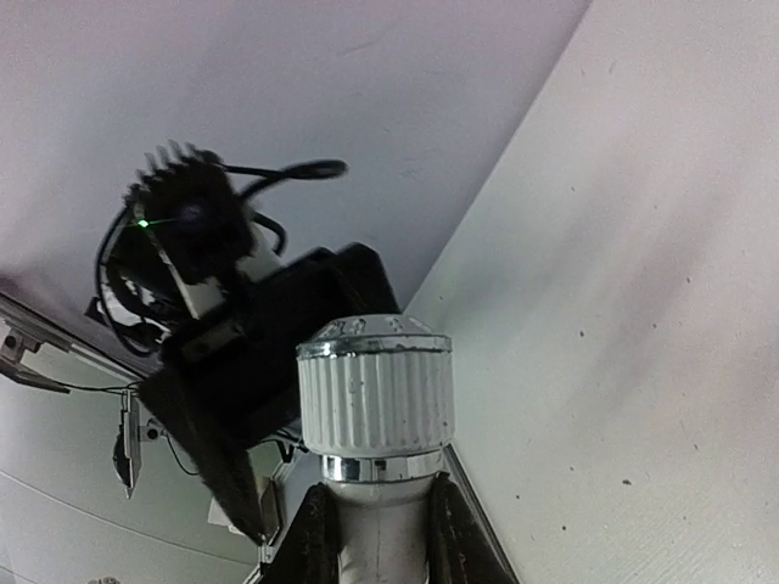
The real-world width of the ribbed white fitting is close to 1.3 inches.
